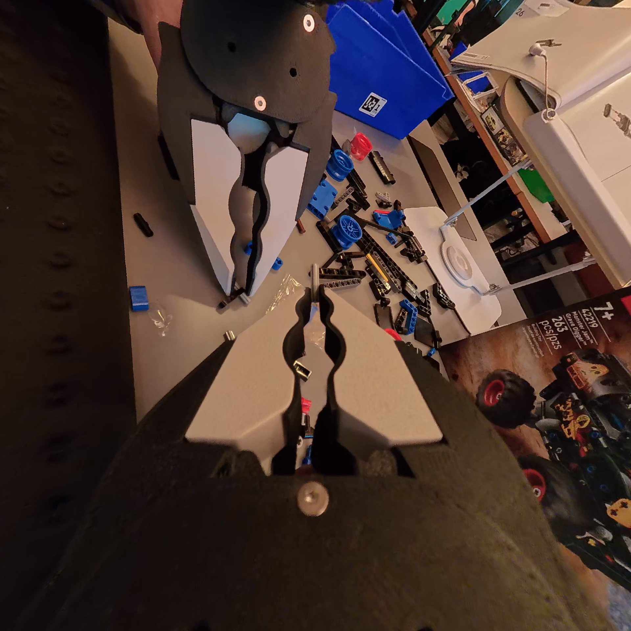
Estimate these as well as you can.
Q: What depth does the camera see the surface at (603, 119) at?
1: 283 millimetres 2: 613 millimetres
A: 1
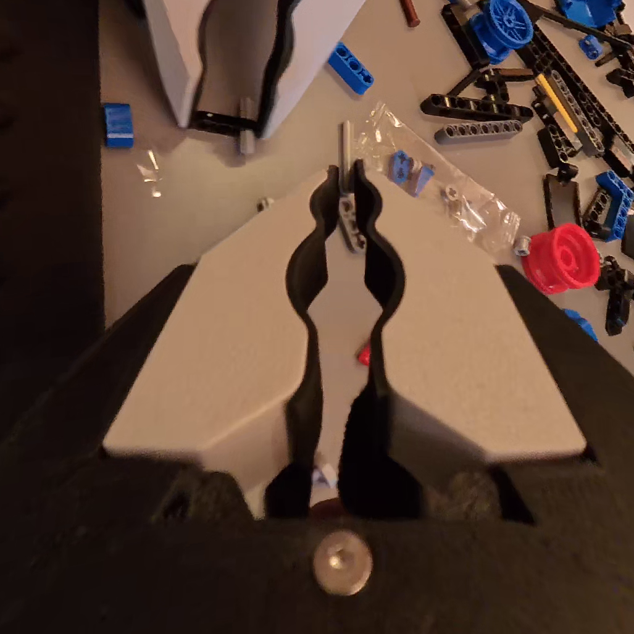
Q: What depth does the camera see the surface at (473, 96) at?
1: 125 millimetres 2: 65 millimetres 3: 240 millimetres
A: 3
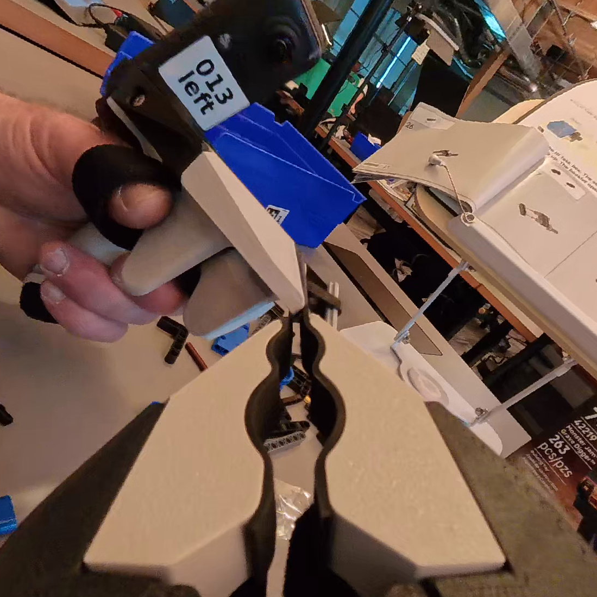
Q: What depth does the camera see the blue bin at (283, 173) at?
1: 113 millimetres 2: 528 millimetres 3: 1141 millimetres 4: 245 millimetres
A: 2
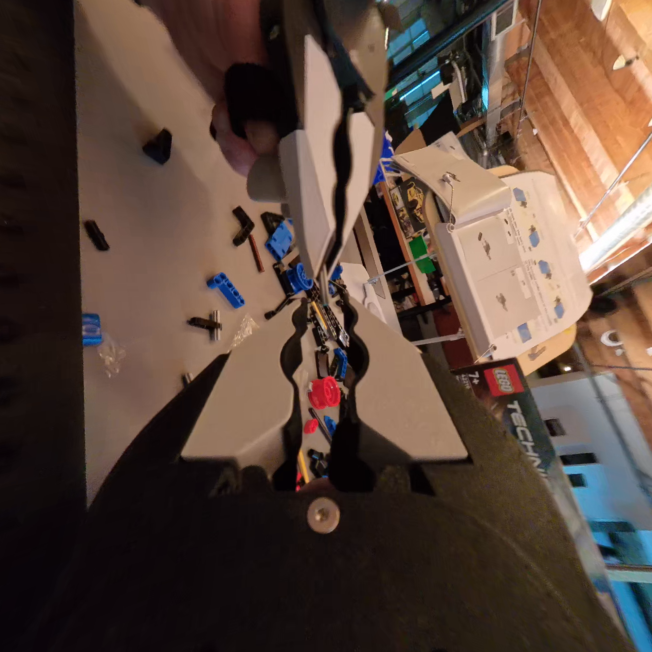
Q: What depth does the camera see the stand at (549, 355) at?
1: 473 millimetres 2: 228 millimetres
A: 1
